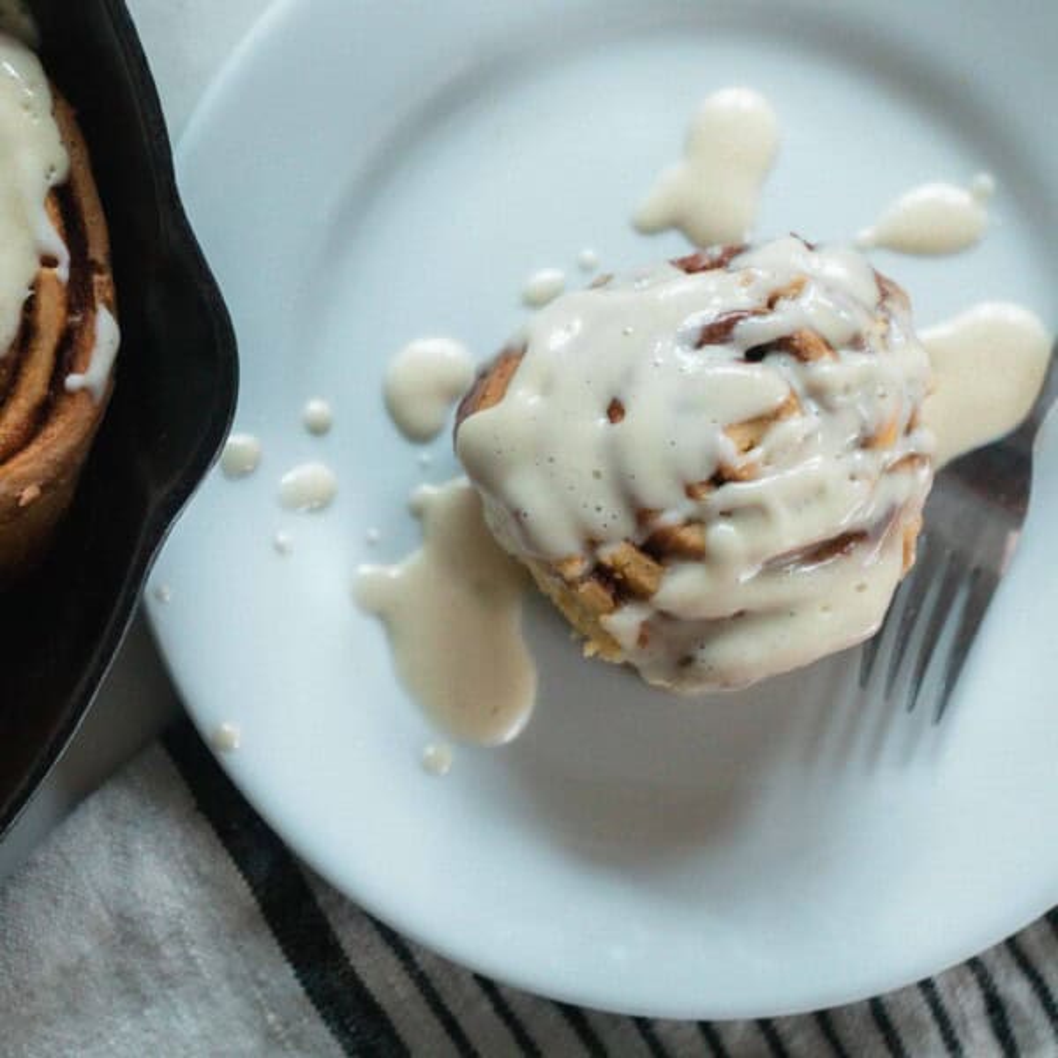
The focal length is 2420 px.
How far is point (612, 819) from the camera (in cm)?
48.3
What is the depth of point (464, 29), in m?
0.472
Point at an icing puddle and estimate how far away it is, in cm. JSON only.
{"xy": [457, 619], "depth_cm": 47.7}
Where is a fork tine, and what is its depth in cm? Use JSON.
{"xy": [937, 621], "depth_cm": 47.5}
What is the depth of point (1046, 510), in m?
0.477
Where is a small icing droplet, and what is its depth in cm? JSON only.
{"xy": [933, 219], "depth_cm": 47.9}
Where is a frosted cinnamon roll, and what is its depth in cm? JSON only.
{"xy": [713, 461], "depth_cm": 43.6}
